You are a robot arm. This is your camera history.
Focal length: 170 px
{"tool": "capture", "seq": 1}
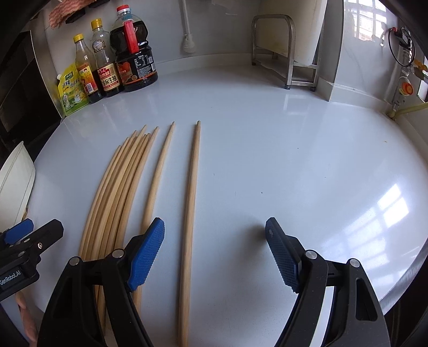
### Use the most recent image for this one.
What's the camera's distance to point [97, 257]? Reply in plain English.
I'd estimate 4.1 inches.

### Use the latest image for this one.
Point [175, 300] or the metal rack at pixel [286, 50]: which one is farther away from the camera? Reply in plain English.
The metal rack at pixel [286, 50] is further away.

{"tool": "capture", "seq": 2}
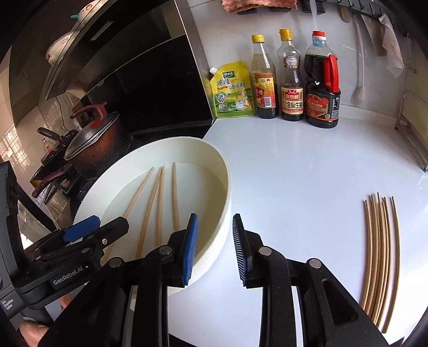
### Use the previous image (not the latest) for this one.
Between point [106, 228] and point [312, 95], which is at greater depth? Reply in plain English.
Point [312, 95] is the farther one.

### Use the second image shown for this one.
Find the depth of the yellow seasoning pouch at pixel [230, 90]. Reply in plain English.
17.7 inches.

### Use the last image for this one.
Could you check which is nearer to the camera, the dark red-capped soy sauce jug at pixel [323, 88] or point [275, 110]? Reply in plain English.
The dark red-capped soy sauce jug at pixel [323, 88], I think.

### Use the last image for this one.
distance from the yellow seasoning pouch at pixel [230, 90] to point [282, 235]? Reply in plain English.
approx 17.1 inches

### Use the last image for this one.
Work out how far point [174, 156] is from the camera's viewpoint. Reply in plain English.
12.8 inches from the camera.

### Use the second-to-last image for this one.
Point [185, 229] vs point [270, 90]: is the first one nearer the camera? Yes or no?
yes

